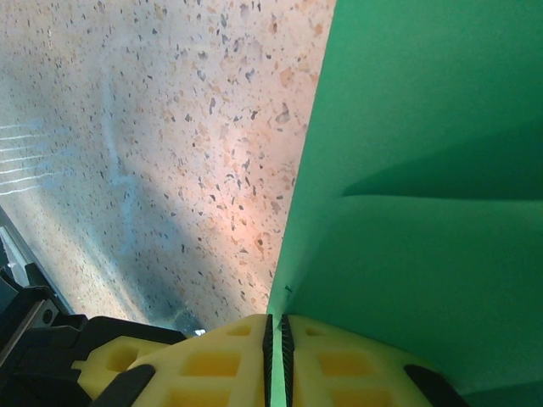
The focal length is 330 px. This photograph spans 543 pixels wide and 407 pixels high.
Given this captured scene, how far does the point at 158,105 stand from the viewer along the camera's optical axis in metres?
0.117

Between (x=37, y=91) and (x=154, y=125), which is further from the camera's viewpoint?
(x=37, y=91)

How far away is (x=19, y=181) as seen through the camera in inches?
13.13

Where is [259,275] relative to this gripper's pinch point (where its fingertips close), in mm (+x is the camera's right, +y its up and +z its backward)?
(-6, 13, -12)

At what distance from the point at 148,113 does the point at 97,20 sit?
0.151 feet

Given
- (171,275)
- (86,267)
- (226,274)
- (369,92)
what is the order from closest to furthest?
1. (369,92)
2. (226,274)
3. (171,275)
4. (86,267)

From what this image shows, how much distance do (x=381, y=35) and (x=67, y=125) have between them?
189mm

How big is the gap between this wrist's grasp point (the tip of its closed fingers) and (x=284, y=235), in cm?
2.8

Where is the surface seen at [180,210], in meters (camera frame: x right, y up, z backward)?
(-0.035, -0.001, -0.127)

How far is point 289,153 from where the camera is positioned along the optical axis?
8.2 centimetres

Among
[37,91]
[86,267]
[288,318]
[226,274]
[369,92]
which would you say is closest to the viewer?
[369,92]

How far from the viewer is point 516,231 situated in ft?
0.165

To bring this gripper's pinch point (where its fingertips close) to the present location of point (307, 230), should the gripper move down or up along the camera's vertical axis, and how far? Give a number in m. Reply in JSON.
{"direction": "up", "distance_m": 0.029}

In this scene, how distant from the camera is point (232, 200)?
104mm

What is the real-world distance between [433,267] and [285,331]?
39mm

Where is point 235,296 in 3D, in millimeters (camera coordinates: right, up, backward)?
(-13, -32, -118)

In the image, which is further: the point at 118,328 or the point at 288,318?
the point at 118,328

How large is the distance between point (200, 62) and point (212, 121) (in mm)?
17

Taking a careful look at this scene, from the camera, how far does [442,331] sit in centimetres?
6.1

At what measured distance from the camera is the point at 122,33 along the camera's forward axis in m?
0.120

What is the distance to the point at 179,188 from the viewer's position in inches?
4.84

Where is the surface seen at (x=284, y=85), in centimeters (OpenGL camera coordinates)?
(0.3, 2.9, -7.8)

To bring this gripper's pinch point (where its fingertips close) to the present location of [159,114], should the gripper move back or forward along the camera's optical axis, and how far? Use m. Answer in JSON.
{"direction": "forward", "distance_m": 0.025}

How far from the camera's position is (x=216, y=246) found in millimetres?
117

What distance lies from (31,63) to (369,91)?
8.86 inches

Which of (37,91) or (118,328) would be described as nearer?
(118,328)
